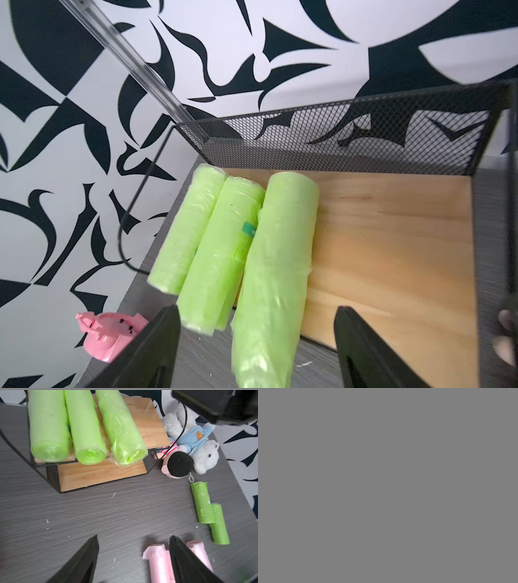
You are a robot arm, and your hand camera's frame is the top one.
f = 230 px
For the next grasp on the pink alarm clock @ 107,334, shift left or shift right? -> left
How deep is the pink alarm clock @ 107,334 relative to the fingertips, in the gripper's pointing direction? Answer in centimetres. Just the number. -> 16.4
